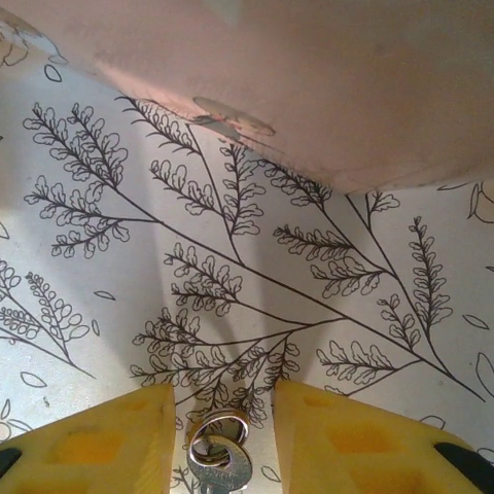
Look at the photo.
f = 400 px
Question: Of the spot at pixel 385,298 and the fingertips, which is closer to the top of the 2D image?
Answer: the spot at pixel 385,298

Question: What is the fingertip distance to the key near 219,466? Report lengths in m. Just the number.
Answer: 0.018

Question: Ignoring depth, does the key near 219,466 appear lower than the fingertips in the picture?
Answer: yes

